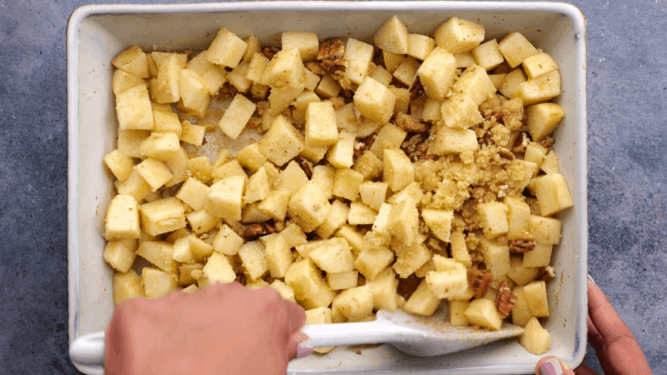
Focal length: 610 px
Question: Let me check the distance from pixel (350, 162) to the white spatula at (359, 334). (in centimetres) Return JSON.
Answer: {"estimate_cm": 11.0}

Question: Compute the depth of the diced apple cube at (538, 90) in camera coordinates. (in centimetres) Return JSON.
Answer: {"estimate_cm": 38.8}

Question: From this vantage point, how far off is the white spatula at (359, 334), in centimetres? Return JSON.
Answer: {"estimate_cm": 35.1}

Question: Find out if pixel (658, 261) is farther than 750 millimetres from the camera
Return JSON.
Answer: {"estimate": false}

